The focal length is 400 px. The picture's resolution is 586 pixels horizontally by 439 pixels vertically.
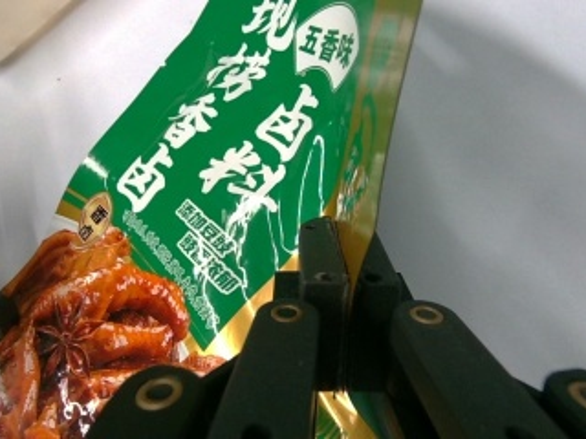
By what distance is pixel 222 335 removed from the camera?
119 millimetres

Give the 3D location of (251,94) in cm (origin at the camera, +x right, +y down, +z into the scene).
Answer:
(-1.5, -4.6, 14.7)

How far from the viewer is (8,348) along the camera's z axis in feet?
0.496

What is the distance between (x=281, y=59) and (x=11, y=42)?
0.185 metres

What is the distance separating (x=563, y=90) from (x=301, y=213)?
0.276ft

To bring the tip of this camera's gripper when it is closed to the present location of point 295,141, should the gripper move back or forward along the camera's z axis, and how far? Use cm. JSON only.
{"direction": "forward", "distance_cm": 2.2}

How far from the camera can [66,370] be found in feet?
0.442

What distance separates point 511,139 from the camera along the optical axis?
0.116 metres

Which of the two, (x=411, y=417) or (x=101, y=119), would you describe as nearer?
(x=411, y=417)

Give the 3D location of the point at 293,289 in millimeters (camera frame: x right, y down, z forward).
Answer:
(0, 16, 90)

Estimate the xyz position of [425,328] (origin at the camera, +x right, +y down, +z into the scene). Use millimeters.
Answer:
(22, 18, 66)

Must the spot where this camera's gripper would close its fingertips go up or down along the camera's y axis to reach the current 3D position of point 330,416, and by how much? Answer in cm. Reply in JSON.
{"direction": "down", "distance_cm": 3.6}

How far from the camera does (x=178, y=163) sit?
145 millimetres

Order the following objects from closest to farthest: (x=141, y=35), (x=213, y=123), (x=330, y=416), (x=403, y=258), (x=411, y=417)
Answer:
(x=411, y=417)
(x=330, y=416)
(x=403, y=258)
(x=213, y=123)
(x=141, y=35)

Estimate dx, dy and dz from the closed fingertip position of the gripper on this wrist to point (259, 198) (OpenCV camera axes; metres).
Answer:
(-0.020, -0.013, 0.020)

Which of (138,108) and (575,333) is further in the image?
(138,108)

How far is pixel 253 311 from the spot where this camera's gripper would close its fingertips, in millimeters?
29

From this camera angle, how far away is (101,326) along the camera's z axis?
0.135 m

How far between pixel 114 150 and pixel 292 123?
76mm

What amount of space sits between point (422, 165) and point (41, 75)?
215mm

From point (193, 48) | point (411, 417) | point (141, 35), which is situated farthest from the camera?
point (141, 35)

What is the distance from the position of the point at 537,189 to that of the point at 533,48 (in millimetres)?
47

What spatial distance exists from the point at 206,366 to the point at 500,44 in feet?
0.437

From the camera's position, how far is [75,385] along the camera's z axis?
0.131m

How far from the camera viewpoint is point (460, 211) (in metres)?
0.114

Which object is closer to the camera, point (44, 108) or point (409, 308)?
point (409, 308)

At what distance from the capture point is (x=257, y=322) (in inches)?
2.72
